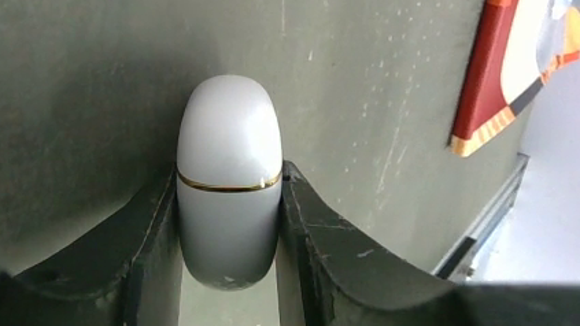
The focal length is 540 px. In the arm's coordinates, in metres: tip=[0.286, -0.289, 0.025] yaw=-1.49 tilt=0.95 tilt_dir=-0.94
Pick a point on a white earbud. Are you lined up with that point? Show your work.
White earbud: pixel (228, 139)
Going straight down, the gripper lands at: (191, 158)
Error right in the image: about -0.014 m (measured in the arm's xy plane; from this camera angle, the point appears right of the landing spot)
Error up in the image: about 0.021 m
Image right, in the arm's axes = (cos(yaw), sin(yaw)) = (cos(-1.49), sin(-1.49)) = (0.081, -0.997)
Image up, in the arm's axes = (-sin(yaw), cos(yaw)) = (0.997, 0.081)
Move = error right * image right + error up * image up = -0.014 * (0.081, -0.997) + 0.021 * (0.997, 0.081) = (0.020, 0.016) m
Target = tip + move = (0.286, -0.289) + (0.020, 0.016) = (0.306, -0.273) m
Distance to move = sqrt(0.020^2 + 0.016^2) = 0.026 m
Lined up (within 0.02 m)? 0.026 >= 0.02, so no
